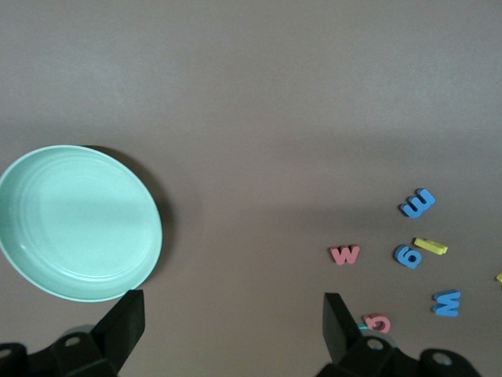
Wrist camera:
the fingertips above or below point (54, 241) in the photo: below
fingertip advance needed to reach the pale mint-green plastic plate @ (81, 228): 9in
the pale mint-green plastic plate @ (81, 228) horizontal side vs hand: left
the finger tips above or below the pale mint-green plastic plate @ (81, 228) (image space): below
